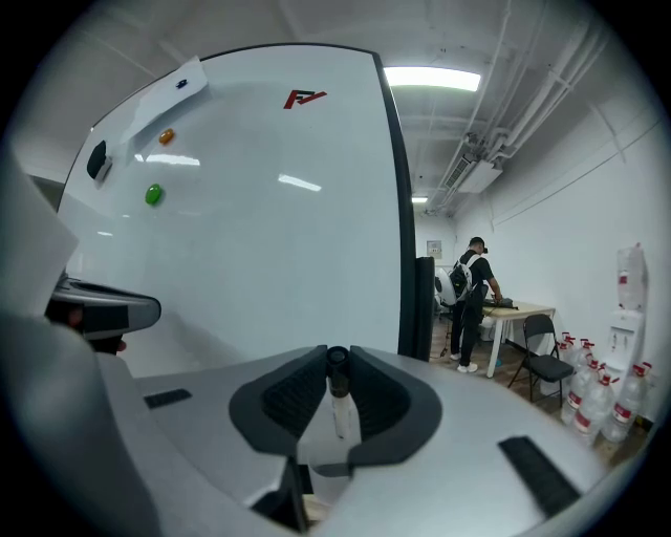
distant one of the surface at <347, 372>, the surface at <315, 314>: The surface at <315, 314>.
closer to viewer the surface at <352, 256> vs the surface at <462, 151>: The surface at <352, 256>.
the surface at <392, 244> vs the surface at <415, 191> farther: The surface at <415, 191>.
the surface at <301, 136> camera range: 17.0 cm.
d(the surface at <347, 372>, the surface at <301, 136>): 26.1 cm.
